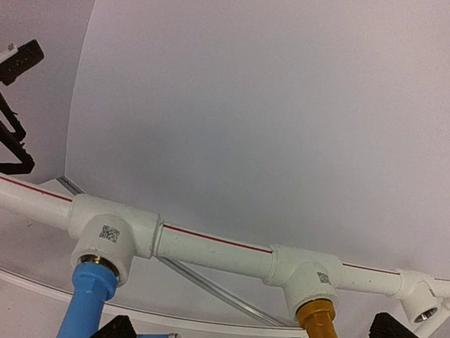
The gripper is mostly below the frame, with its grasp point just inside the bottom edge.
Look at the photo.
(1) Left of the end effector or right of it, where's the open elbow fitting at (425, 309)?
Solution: right
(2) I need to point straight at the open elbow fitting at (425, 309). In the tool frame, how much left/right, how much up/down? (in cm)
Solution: right: 16.7; down: 11.4
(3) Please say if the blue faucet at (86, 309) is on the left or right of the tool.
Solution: left
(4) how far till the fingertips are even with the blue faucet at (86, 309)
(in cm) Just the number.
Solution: 1.7
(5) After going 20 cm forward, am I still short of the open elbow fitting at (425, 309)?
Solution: No.
